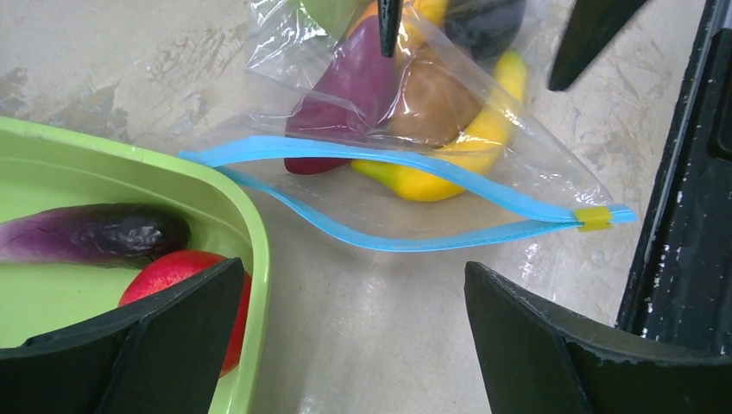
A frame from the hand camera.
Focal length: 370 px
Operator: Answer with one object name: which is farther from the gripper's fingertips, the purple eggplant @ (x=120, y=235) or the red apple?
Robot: purple eggplant
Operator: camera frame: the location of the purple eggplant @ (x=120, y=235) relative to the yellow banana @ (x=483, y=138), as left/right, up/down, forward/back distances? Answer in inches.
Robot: left 9.4; down 2.6; back 1.4
